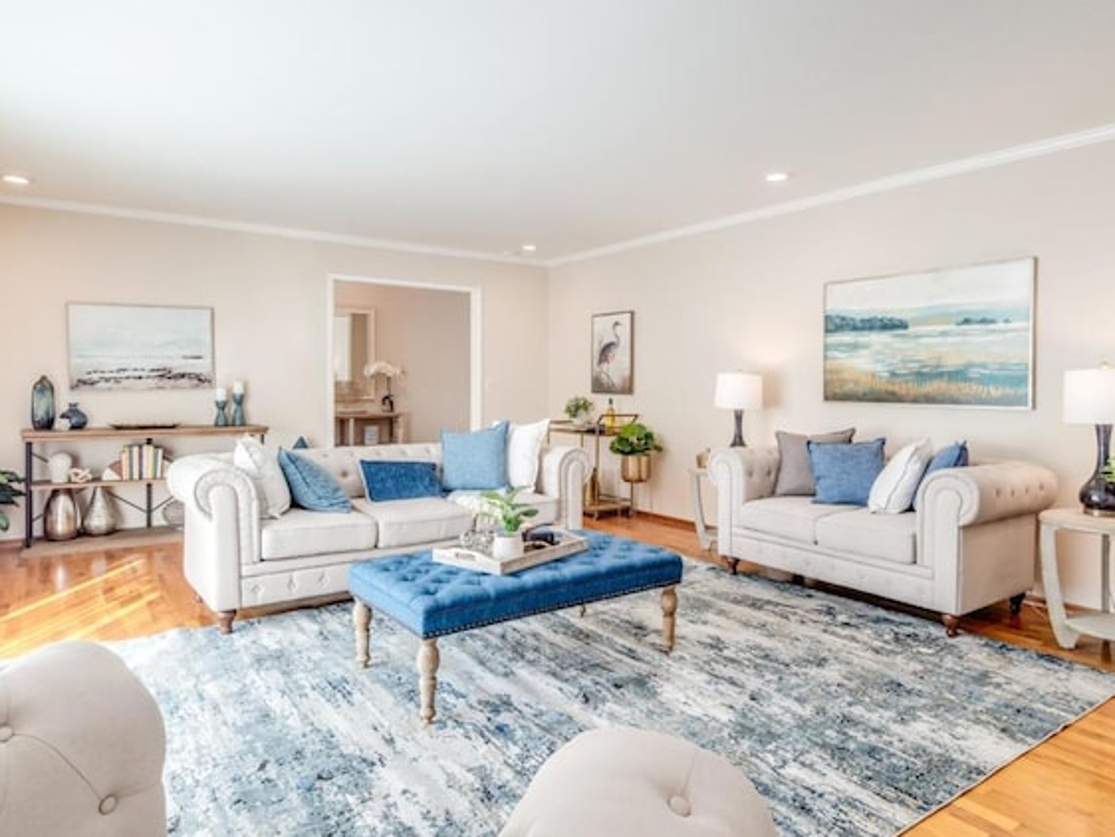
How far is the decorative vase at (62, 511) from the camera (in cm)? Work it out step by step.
Edge pixels: (62, 488), (62, 541)
True size: about 38.8 cm
Size in the image = 541 - 488 = 53 px
Focal length: about 730 px
Distance = focal length * true size / size in the image = 730 * 38.8 / 53 = 534.4 cm
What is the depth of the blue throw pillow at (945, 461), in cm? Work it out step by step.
Edge pixels: (922, 473), (969, 458)
True size: about 26.5 cm
Size in the image = sqrt((969 - 922)^2 + (473 - 458)^2) = 49 px
Distance = focal length * true size / size in the image = 730 * 26.5 / 49 = 394.8 cm
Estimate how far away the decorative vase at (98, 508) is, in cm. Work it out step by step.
Edge pixels: (107, 488), (95, 536)
True size: about 37.2 cm
Size in the image = sqrt((107 - 95)^2 + (536 - 488)^2) = 49 px
Distance = focal length * true size / size in the image = 730 * 37.2 / 49 = 554.2 cm
